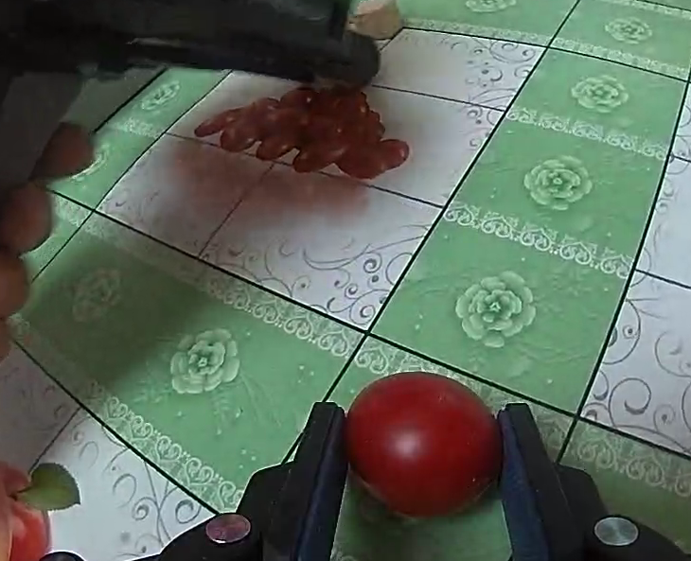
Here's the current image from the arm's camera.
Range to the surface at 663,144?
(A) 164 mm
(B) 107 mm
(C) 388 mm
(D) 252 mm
A
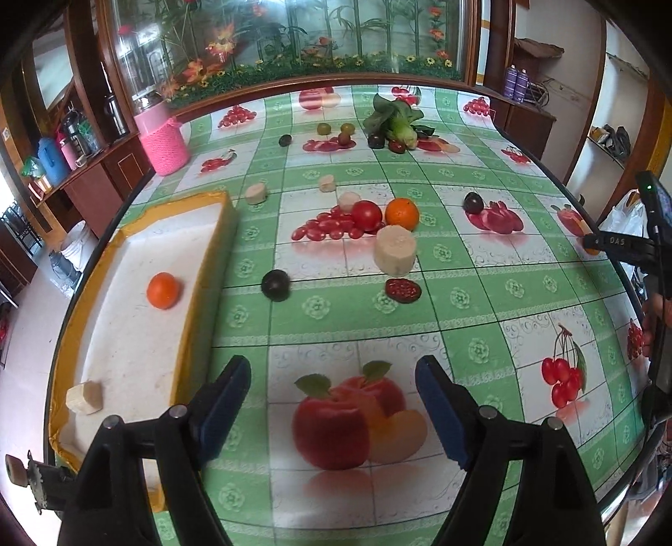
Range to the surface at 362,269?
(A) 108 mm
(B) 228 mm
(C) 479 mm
B
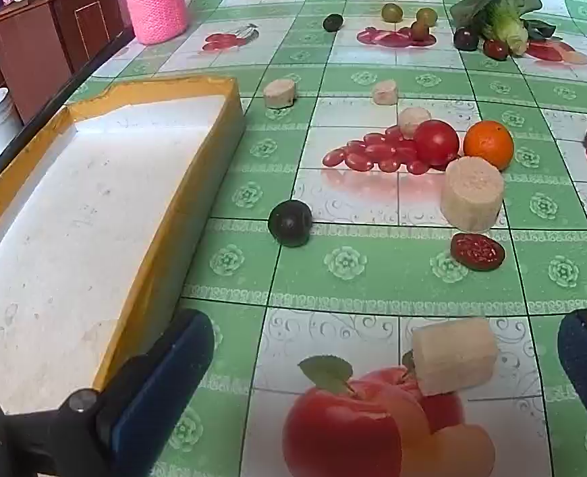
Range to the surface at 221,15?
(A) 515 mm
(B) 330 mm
A
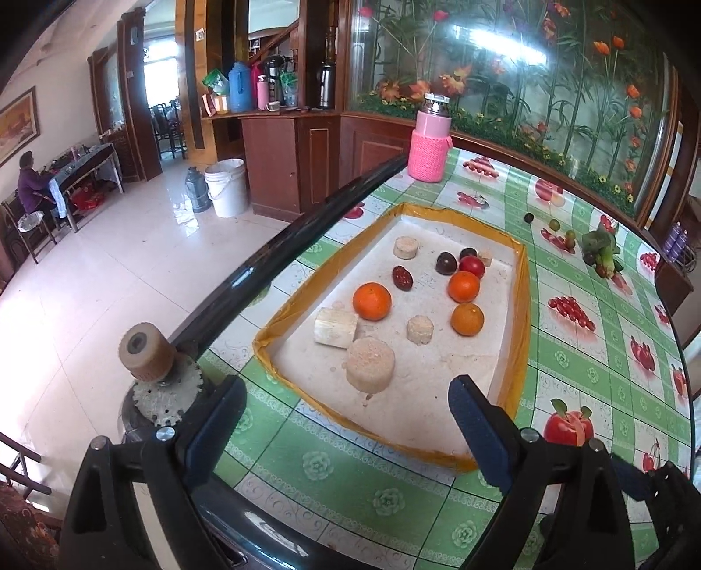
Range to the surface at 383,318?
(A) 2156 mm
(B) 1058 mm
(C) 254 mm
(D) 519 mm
C
